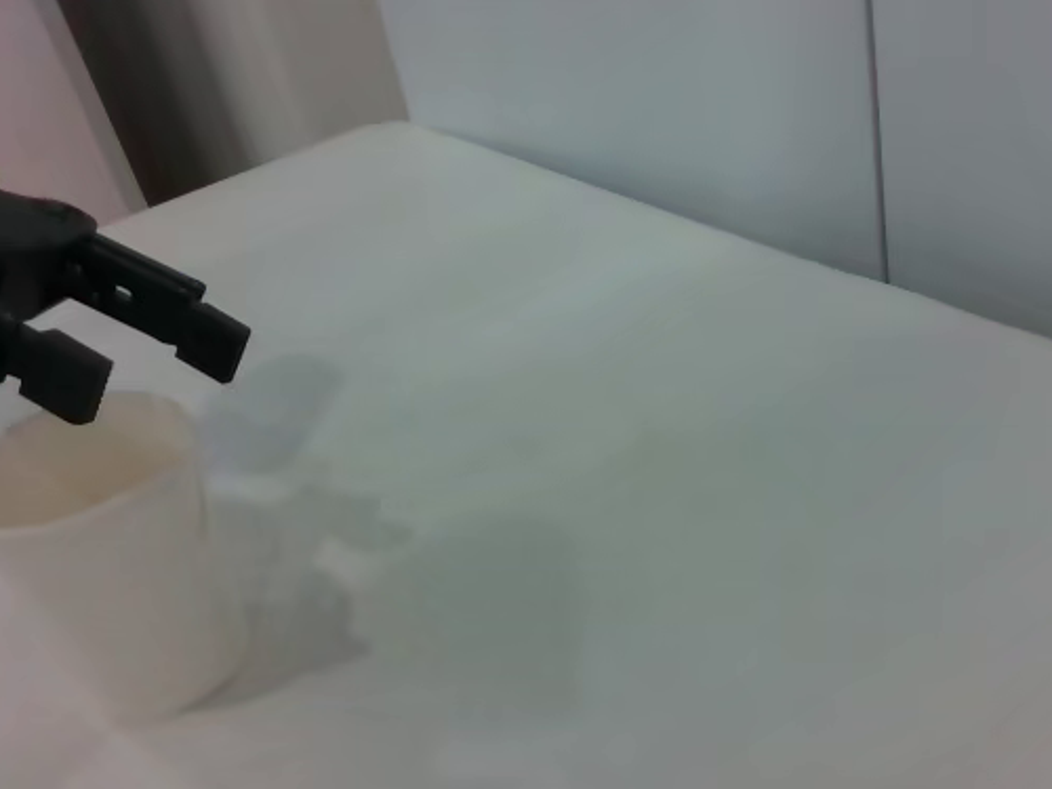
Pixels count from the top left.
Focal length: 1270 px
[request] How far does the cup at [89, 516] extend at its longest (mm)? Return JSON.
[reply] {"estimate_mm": 99}
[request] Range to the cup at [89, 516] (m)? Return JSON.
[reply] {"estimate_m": 0.350}
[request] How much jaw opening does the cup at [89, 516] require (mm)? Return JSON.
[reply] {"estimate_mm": 56}
